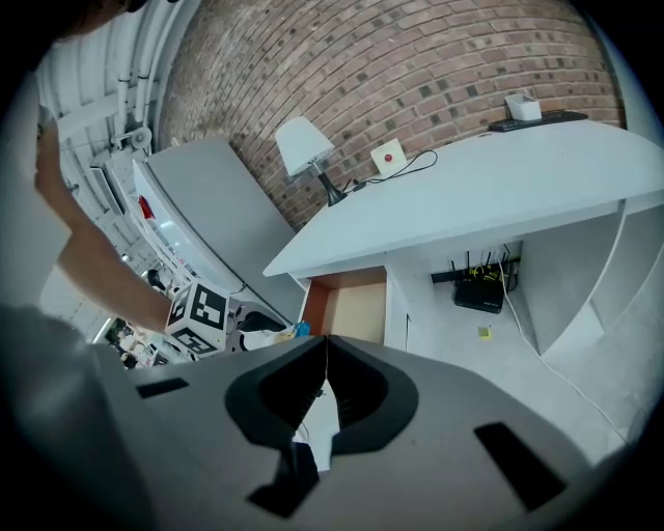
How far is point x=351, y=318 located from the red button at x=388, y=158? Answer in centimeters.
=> Around 59.7cm
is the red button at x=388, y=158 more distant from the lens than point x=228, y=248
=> No
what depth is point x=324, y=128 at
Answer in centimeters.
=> Around 60.8cm
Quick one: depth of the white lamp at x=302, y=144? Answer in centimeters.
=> Around 47.5cm
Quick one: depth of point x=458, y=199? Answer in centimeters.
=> Around 18.3cm
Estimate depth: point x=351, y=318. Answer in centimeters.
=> Around 47.7cm
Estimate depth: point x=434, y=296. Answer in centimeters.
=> Around 82.6cm
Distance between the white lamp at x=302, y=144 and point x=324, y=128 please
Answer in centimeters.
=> Around 26.4cm
